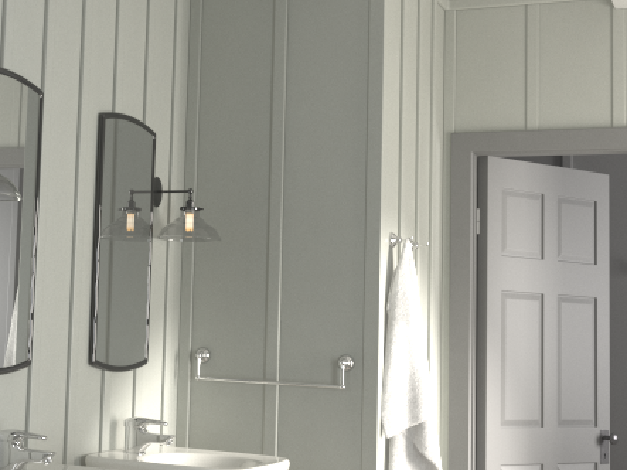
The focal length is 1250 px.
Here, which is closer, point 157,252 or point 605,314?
point 157,252

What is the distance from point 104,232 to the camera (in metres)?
4.11

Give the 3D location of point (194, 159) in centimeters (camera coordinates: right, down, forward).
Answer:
(-45, -29, 478)

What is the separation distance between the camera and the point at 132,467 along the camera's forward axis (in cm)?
389

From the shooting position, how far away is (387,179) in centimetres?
467

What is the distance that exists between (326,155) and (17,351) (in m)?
1.52

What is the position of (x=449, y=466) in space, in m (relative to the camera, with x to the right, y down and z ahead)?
(0.54, 0.96, 5.42)

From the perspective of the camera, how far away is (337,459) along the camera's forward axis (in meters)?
4.53

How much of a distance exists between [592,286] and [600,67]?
1.08 m

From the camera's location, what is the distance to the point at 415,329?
461cm

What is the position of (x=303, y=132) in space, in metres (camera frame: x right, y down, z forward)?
(-0.04, -0.38, 4.67)

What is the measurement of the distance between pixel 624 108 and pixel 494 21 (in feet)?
2.11

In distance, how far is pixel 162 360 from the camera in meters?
4.59

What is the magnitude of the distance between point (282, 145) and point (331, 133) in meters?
0.19

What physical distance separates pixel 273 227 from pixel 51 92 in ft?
3.84

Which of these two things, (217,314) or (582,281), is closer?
(217,314)

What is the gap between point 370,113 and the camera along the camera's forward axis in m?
4.59

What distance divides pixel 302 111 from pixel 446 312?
1271 mm

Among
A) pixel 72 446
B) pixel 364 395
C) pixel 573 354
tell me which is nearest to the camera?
pixel 72 446

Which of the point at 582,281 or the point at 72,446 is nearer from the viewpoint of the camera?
the point at 72,446

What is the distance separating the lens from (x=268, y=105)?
472cm

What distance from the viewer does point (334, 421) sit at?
455 cm

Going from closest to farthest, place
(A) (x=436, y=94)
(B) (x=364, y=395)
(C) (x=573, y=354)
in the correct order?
(B) (x=364, y=395) → (A) (x=436, y=94) → (C) (x=573, y=354)
